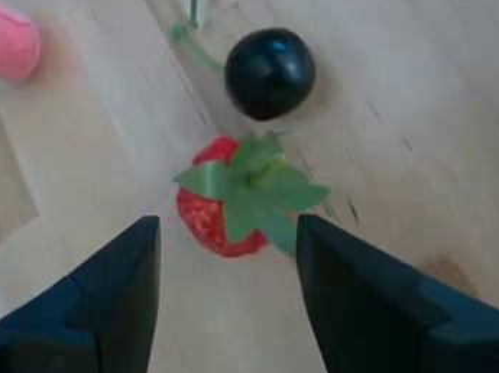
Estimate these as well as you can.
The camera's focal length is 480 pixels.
Gripper direction (vertical, image) to get away from the dark berry seen at [268, 73]: down.
The vertical direction in the picture that takes the dark berry seen at [268, 73] to the red strawberry seen at [227, 214] is down.
